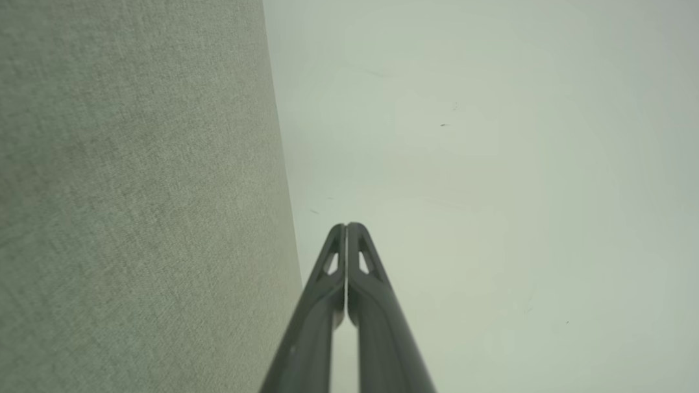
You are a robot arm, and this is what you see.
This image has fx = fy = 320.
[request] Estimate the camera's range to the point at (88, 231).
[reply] 148 millimetres
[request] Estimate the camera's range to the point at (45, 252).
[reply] 128 millimetres
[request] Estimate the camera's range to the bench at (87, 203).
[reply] 150 millimetres
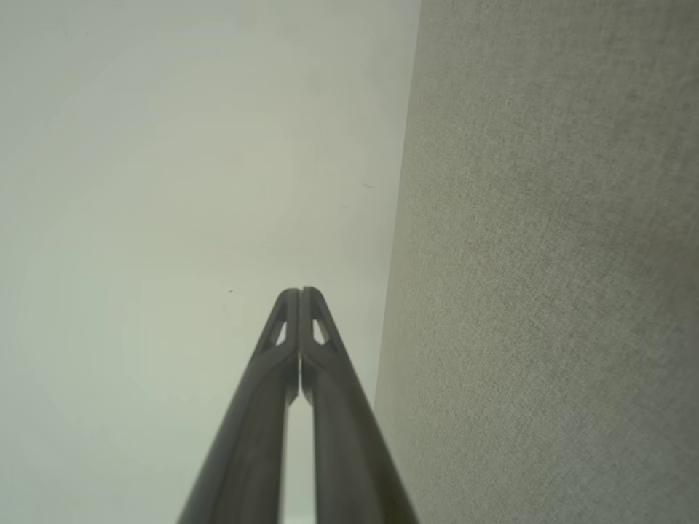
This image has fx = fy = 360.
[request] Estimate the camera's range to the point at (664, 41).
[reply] 131 millimetres
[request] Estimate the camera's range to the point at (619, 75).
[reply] 147 millimetres
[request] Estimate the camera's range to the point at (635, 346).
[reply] 141 millimetres
